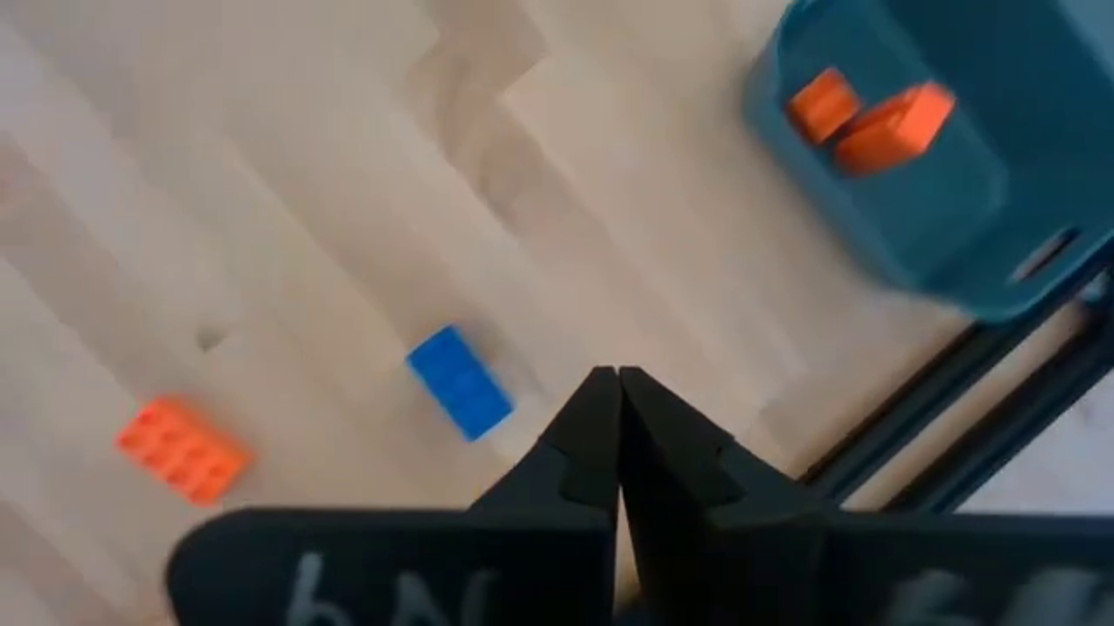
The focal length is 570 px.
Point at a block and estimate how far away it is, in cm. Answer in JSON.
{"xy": [455, 374], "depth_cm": 33.2}
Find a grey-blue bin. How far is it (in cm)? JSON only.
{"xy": [946, 223], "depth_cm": 37.3}
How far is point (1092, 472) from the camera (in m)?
0.38
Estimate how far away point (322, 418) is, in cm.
34.3
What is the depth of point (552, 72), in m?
0.35
